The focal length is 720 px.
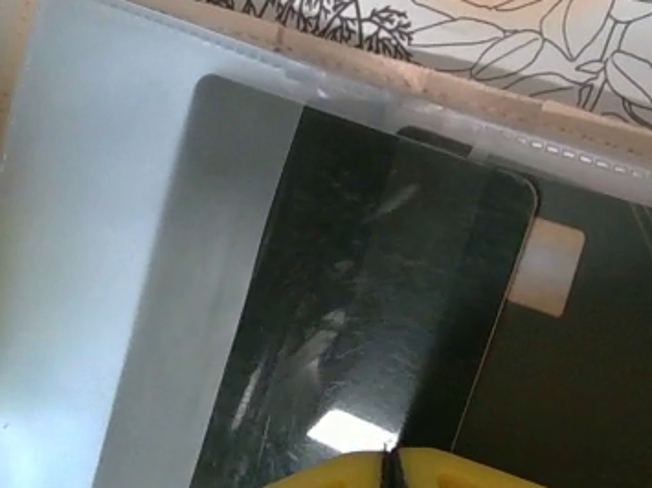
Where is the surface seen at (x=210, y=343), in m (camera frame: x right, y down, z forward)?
(-0.017, 0.015, 0.111)

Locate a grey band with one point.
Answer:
(201, 265)

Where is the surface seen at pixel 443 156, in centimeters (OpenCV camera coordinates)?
(1.6, -1.2, 9.5)

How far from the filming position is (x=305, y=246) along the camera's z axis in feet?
0.337

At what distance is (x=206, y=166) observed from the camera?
0.112 meters

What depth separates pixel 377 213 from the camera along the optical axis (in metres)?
0.098

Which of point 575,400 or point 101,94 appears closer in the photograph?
point 575,400

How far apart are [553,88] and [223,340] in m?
0.060

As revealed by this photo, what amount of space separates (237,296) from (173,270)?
0.045ft

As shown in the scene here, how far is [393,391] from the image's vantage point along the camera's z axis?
9.7 cm

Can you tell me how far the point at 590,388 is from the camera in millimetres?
86

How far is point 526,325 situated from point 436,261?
1.4 cm

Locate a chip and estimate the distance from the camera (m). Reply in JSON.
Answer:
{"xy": [548, 270], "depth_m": 0.088}

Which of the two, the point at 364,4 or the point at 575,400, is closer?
the point at 575,400

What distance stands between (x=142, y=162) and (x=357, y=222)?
4.2 centimetres

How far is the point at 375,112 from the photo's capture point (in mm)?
104

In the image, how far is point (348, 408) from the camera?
100 mm

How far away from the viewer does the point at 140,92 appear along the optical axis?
0.120 meters
